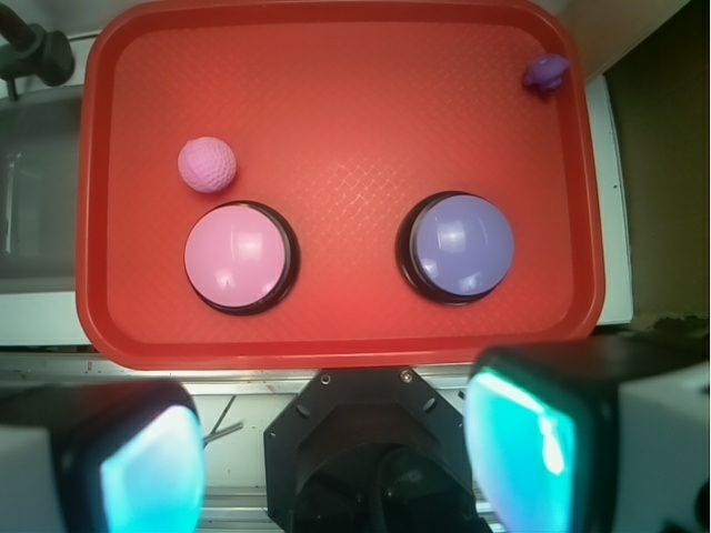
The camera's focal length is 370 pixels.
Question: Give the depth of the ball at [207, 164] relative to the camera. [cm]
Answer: around 25.7 cm

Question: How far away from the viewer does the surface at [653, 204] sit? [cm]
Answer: around 26.8 cm

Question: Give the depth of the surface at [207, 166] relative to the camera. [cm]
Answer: around 25.8 cm

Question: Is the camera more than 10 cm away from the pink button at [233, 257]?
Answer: yes

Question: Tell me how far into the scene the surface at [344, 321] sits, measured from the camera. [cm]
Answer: around 28.2 cm

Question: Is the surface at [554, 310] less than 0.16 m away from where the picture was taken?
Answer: no

